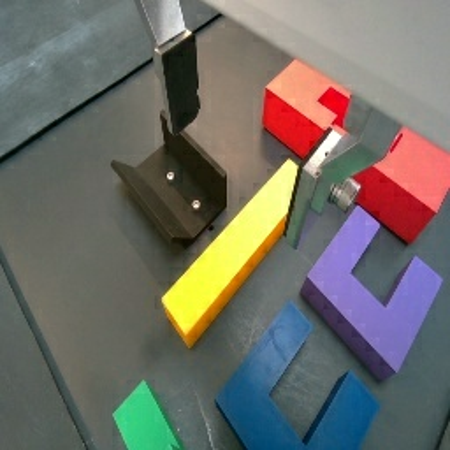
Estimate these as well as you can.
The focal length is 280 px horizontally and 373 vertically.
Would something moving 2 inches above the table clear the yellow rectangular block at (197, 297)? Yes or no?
yes
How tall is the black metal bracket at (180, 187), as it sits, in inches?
1.8 inches
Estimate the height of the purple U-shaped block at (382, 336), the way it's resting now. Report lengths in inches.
1.2 inches
